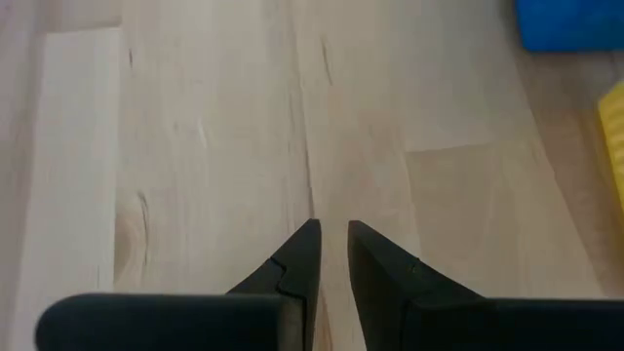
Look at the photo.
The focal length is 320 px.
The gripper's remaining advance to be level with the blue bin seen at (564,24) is 6 cm.
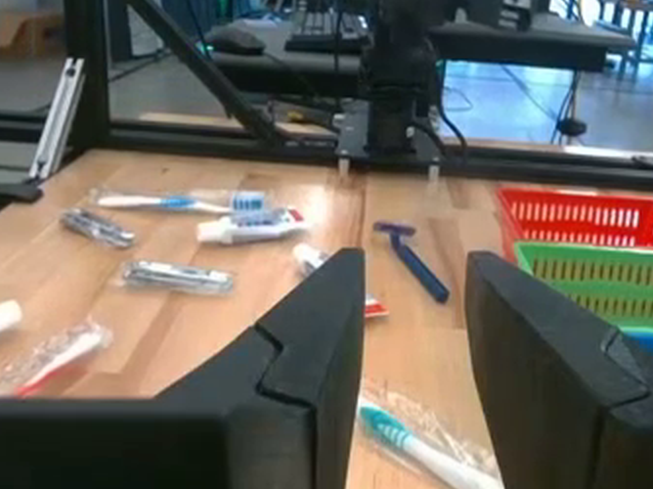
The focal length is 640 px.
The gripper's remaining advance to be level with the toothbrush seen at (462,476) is 14 cm.
